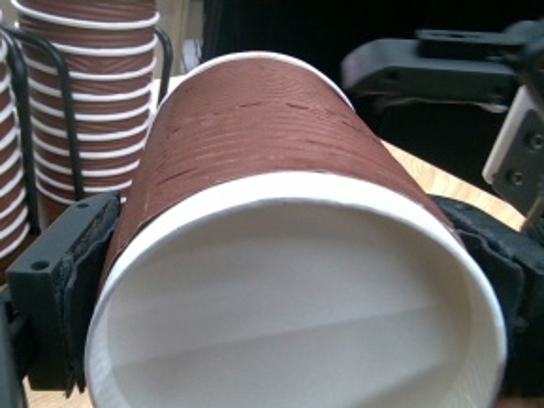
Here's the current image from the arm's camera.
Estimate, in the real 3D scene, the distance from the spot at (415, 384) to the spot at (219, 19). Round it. 159 cm
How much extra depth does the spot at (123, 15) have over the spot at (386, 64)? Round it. 11 cm
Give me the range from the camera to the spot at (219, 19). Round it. 149 cm
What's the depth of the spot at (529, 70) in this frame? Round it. 11 cm
